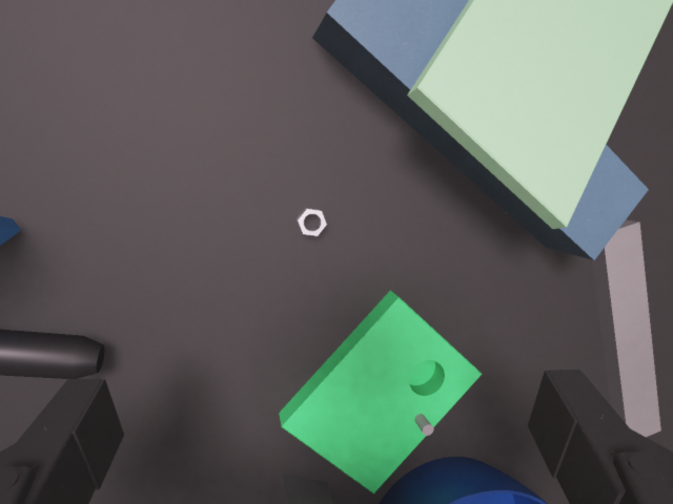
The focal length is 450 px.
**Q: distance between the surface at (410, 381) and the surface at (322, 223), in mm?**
82 mm

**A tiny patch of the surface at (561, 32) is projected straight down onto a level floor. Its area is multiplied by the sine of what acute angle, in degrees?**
73 degrees

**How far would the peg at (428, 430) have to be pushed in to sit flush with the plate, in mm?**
8 mm

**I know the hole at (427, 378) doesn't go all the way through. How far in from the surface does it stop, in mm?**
9 mm

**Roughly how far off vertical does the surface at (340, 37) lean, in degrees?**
0 degrees

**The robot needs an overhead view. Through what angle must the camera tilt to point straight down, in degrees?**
16 degrees

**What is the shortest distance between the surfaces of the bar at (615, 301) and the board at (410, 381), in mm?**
68 mm

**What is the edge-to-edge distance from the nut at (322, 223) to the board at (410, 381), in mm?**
40 mm

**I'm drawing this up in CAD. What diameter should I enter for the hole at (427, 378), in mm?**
16 mm

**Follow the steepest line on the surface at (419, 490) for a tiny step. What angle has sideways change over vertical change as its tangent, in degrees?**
13 degrees

